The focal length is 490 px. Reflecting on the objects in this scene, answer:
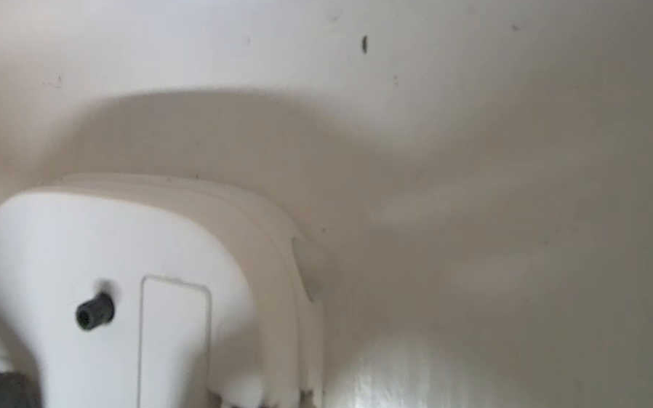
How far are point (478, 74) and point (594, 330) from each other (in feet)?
0.178

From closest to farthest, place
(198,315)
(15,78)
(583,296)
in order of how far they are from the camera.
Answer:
(198,315), (583,296), (15,78)

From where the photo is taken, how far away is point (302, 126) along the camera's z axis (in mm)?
126

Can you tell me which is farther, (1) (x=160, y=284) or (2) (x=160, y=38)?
(2) (x=160, y=38)

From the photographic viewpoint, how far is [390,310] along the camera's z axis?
0.421ft

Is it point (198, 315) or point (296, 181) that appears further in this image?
point (296, 181)

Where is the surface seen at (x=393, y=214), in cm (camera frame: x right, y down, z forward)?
(1.4, 0.2, 12.5)

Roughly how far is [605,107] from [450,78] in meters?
0.028

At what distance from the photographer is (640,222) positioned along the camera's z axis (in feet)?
0.380

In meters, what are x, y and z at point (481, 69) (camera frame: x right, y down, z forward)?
(0.032, -0.028, 0.118)

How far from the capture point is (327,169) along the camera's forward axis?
0.126 metres

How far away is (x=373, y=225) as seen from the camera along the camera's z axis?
0.126 m

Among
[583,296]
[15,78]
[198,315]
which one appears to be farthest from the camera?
[15,78]

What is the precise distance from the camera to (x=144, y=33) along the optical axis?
131 millimetres

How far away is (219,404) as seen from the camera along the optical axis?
0.326ft

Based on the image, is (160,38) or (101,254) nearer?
(101,254)

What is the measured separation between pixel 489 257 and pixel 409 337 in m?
0.025

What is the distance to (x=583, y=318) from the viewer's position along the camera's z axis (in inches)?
4.74

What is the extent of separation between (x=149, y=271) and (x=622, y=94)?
101 mm

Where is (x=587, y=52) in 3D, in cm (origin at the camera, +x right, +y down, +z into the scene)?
(5.0, -2.9, 11.4)

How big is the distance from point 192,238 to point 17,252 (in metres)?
0.052

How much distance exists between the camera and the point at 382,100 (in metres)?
0.122
